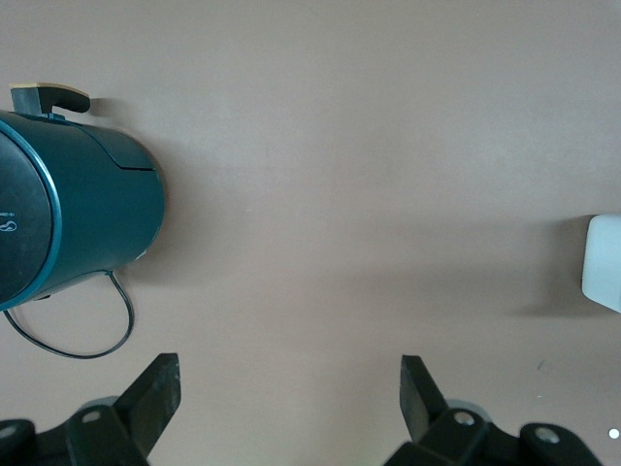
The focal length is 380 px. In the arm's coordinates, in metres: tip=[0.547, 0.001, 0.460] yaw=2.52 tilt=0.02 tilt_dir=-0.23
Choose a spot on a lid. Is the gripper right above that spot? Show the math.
Lid: pixel (24, 203)
Spot straight below the gripper: (313, 247)
Gap right in the image ≈ -0.277 m
Gap up in the image ≈ 0.081 m
Image right, in the arm's axes = (cos(yaw), sin(yaw)) = (cos(2.52), sin(2.52)) = (-0.813, 0.582)
Image up, in the arm's axes = (-sin(yaw), cos(yaw)) = (-0.582, -0.813)
Move = gap right · image right + gap up · image up = -0.277 · (-0.813, 0.582) + 0.081 · (-0.582, -0.813) = (0.178, -0.227) m
Target = tip + move = (0.547, 0.001) + (0.178, -0.227) = (0.725, -0.226) m
Distance to move = √(0.178² + (-0.227)²) = 0.288 m
Lined up (within 0.02 m)? 0.288 ≥ 0.02, so no
